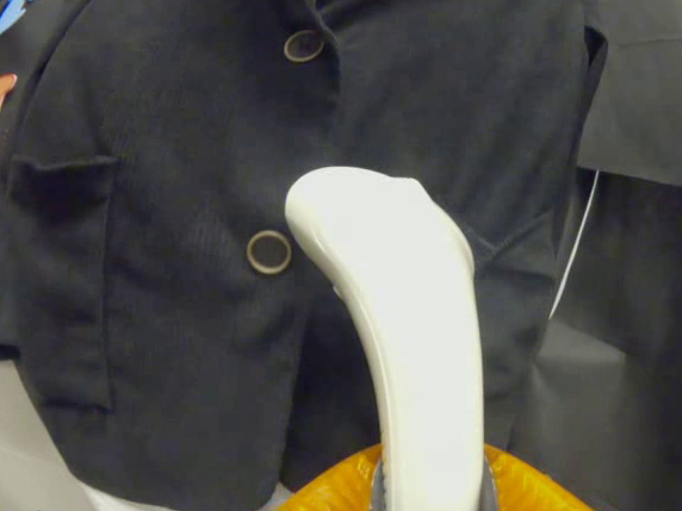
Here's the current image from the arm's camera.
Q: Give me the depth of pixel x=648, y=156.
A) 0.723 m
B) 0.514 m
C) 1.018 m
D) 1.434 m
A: B) 0.514 m
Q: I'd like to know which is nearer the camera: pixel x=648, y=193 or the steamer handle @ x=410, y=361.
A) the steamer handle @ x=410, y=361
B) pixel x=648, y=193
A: A) the steamer handle @ x=410, y=361
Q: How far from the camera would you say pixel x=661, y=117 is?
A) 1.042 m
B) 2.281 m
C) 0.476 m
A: C) 0.476 m
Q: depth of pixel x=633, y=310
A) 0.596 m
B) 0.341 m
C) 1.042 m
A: A) 0.596 m
